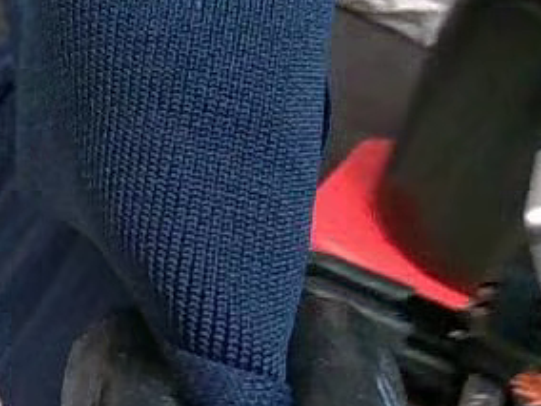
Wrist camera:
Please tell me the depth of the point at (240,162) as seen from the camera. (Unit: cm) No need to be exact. 8cm.
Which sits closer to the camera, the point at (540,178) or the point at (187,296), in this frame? The point at (187,296).
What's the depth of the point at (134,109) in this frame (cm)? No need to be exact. 8cm.
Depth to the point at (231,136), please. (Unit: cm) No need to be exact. 8cm.
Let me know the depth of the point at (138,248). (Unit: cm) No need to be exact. 7cm.
